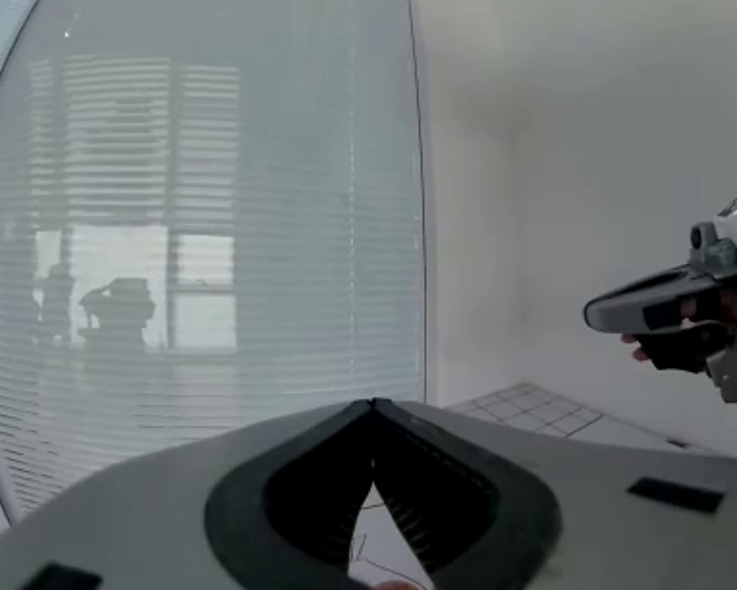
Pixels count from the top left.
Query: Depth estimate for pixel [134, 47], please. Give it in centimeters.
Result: About 38cm from the camera.
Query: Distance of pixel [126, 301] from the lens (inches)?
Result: About 17in.
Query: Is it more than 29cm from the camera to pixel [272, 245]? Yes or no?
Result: Yes.
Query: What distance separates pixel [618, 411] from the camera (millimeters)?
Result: The camera is 466mm from pixel [618, 411].
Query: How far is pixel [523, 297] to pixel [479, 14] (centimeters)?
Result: Roughly 87cm.
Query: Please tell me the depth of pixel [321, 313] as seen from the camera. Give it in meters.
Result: The camera is 0.55m from pixel [321, 313].
